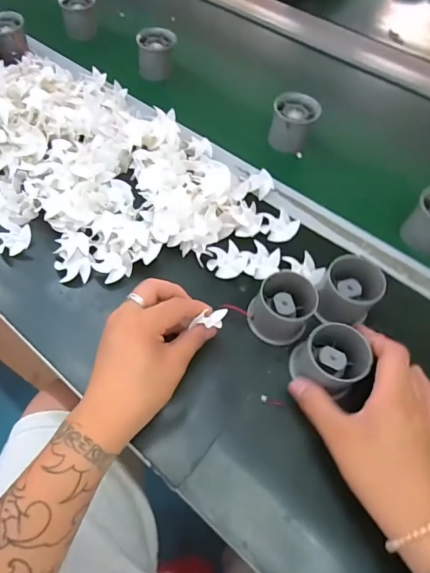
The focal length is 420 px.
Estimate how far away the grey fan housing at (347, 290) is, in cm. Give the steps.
Endpoints: (351, 254), (352, 326)
Actual span ≈ 6.8 cm
Span in the image = √((352 − 351)² + (326 − 254)²) = 72 px
Depth = focal length × actual span / span in the image = 420 × 6.8 / 72 = 39.7 cm
